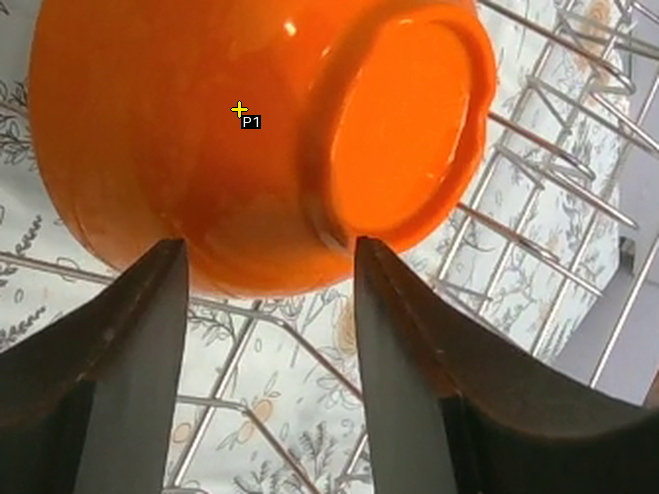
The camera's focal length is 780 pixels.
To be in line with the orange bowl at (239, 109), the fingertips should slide five millimetres to the left.
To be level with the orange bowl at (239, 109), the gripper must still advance twelve millimetres.
